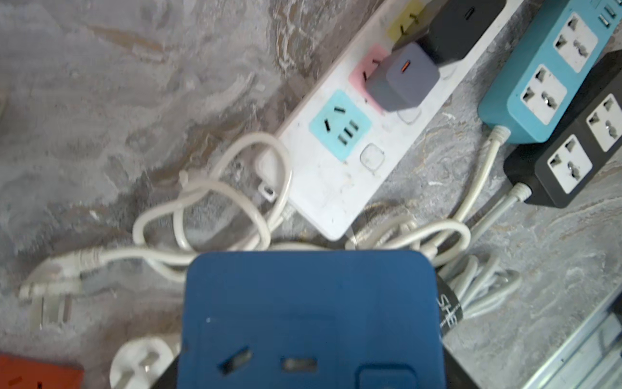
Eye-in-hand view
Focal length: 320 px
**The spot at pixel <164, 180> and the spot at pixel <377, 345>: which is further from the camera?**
The spot at pixel <164, 180>.

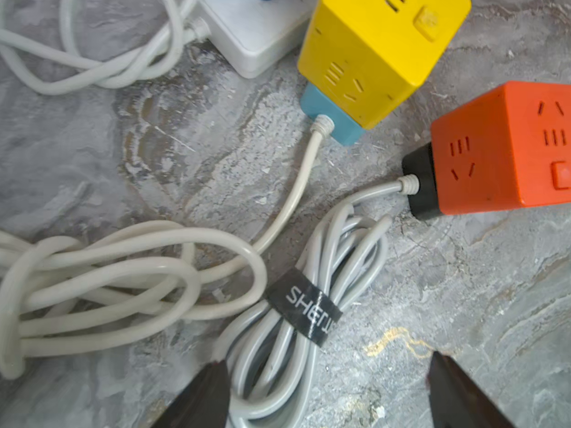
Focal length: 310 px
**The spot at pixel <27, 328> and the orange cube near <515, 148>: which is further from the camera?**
The spot at pixel <27, 328>.

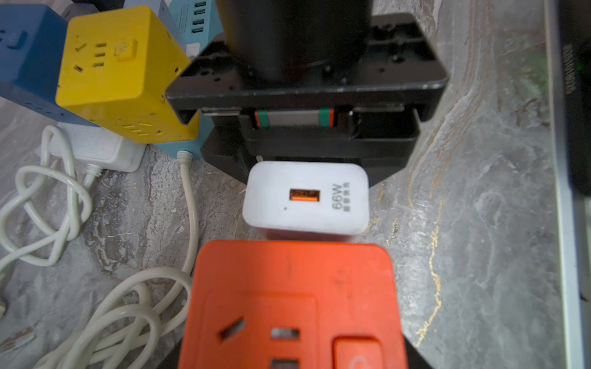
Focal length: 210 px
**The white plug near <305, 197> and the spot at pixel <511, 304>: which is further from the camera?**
The spot at pixel <511, 304>.

